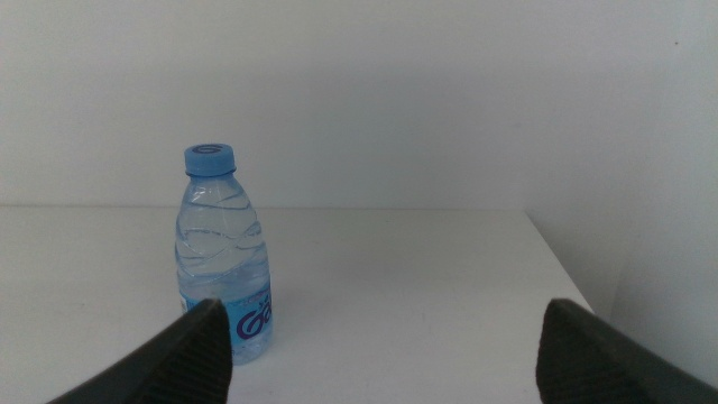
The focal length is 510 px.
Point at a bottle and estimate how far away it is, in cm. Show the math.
Location: (220, 248)
Endpoints: (176, 259), (266, 250)
Apparent size = √((266 - 176)² + (259 - 250)²) = 90 px
Real size ≈ 6.2 cm
Distance = focal length · real size / apparent size = 510 · 6.2 / 90 = 35.1 cm
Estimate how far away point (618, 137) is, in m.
0.610
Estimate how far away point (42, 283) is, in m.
0.487
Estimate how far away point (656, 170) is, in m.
0.602
